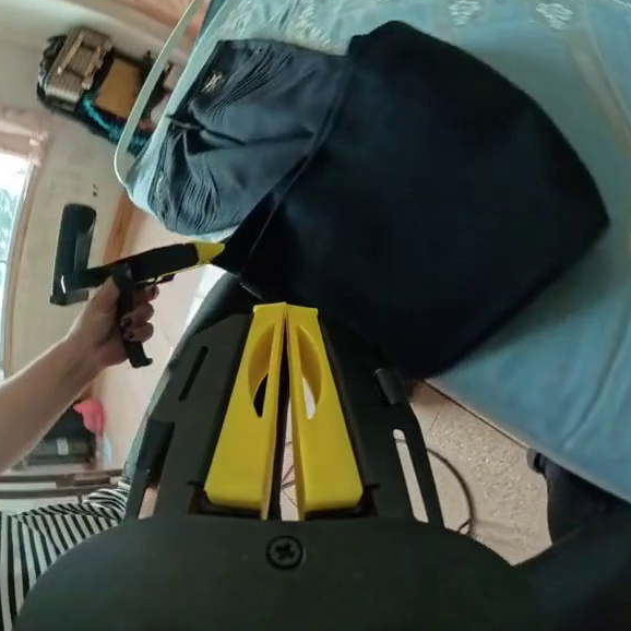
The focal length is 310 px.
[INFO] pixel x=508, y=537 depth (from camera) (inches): 20
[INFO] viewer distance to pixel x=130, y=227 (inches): 96
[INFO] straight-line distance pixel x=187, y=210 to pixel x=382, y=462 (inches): 21
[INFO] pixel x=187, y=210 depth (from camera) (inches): 19
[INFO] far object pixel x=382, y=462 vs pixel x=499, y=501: pixel x=499, y=501
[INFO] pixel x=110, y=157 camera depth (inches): 82
